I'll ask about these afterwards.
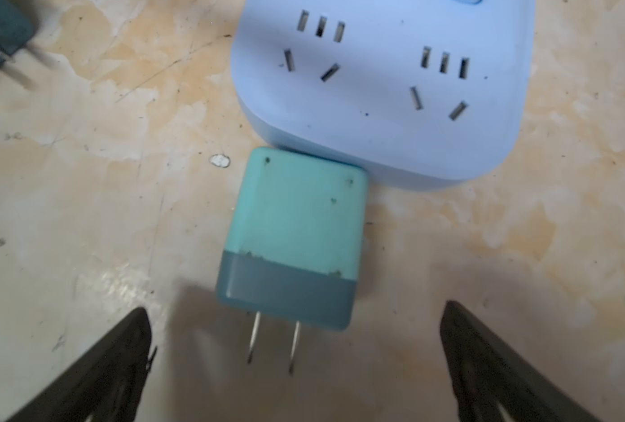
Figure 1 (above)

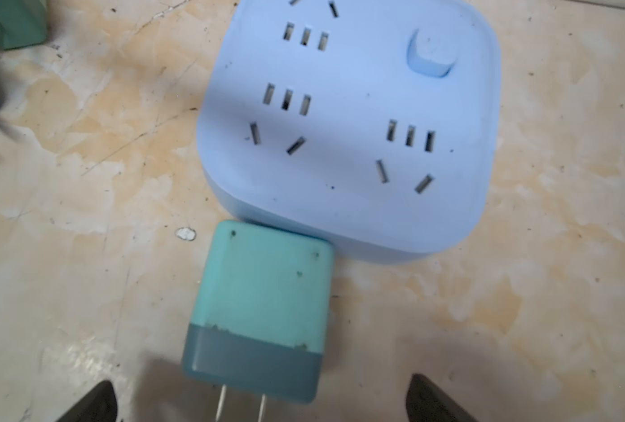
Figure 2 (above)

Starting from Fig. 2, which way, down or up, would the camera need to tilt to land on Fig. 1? Down
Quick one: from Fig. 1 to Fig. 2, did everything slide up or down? Down
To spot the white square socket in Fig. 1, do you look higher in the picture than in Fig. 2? Yes
